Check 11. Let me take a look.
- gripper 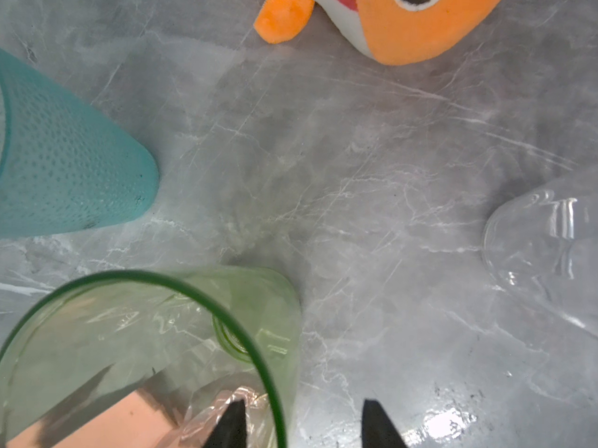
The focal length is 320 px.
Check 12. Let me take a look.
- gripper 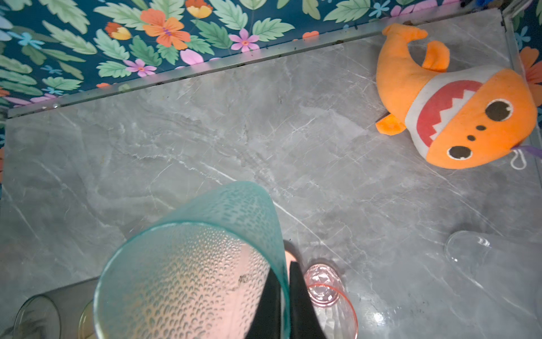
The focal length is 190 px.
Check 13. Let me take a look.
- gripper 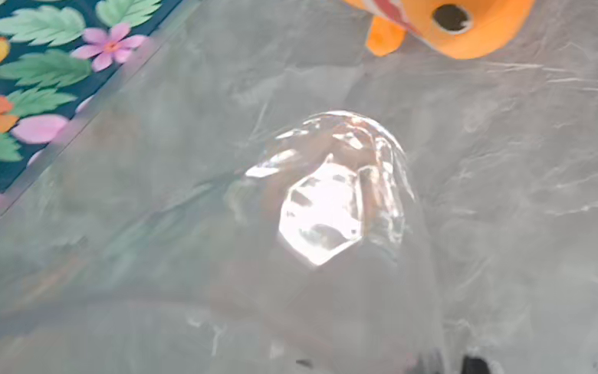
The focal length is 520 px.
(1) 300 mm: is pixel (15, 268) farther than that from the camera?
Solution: yes
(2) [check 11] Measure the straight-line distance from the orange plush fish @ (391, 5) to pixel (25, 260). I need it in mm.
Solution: Approximately 294 mm.
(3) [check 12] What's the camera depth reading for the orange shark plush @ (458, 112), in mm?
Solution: Approximately 227 mm.
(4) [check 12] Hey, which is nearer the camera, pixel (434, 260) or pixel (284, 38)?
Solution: Looks like pixel (434, 260).
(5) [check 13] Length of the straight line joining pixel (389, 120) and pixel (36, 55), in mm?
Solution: My estimate is 337 mm.
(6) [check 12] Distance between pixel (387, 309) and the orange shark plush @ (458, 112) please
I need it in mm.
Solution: Around 284 mm.
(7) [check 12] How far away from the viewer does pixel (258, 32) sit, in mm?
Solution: Depth: 357 mm.
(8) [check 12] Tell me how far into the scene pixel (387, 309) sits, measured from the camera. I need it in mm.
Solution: Roughly 300 mm.
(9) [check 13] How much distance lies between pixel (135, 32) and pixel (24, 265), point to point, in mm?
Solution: The distance is about 254 mm.
